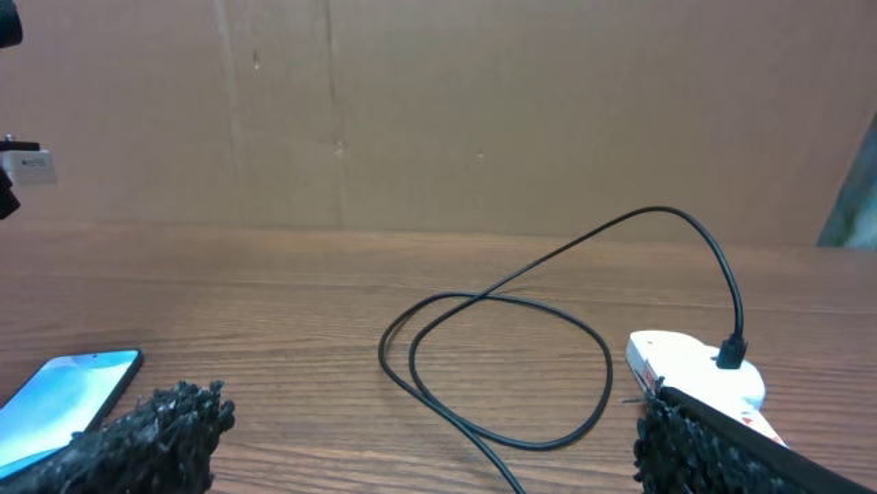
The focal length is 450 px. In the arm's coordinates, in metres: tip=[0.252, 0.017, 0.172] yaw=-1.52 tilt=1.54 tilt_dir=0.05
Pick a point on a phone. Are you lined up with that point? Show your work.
Phone: at (62, 404)
Spot straight below the gripper: below the picture
Error right in the picture ≈ -0.274 m
Error up in the picture ≈ 0.167 m
Picture right, in the arm's axes = (cos(yaw), sin(yaw)) = (cos(-1.52), sin(-1.52)) = (0.051, -0.999)
Picture up, in the arm's axes = (-sin(yaw), cos(yaw)) = (0.999, 0.051)
Move = error right × picture right + error up × picture up = -0.274 × (0.051, -0.999) + 0.167 × (0.999, 0.051) = (0.153, 0.282) m
Goal = tip + move = (0.252, 0.017) + (0.153, 0.282) = (0.405, 0.299) m
Length of the move = √(0.153² + 0.282²) = 0.321 m
Lined up (within 0.02 m)? 0.321 ≥ 0.02, so no
